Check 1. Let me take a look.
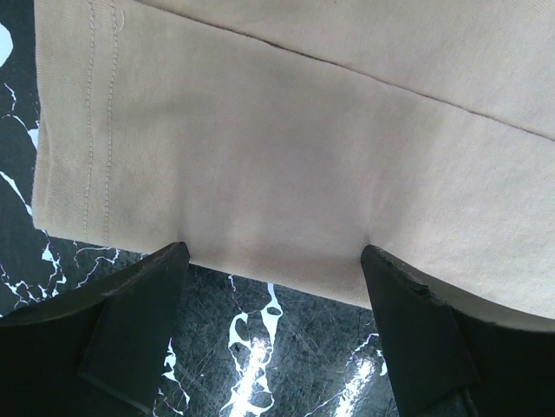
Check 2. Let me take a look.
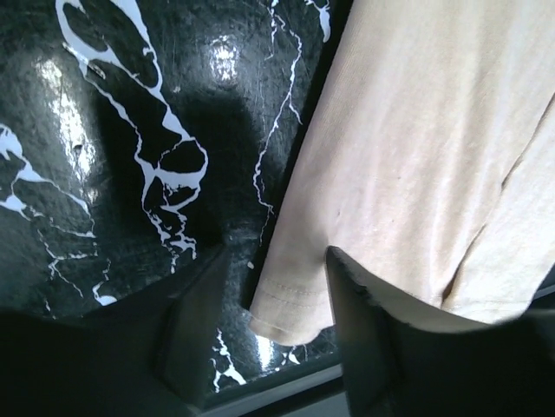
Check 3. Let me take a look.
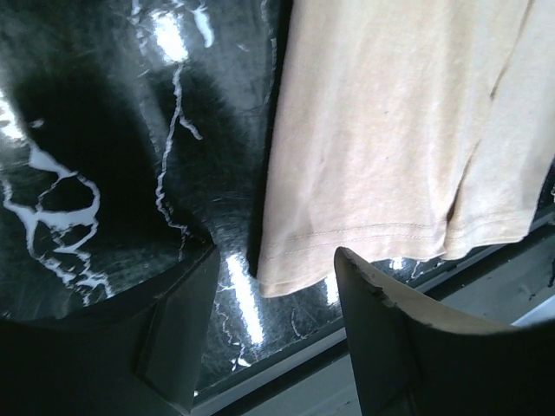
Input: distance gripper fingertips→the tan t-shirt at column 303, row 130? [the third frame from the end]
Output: Something like 5.5cm.
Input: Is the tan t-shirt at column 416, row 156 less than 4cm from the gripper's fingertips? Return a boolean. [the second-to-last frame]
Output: false
